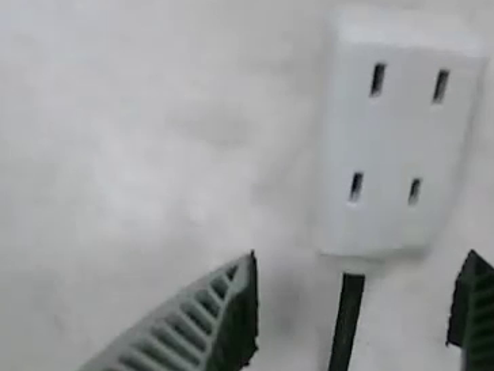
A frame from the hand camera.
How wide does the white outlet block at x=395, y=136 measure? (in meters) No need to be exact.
0.03 m

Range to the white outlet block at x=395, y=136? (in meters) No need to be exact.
0.13 m

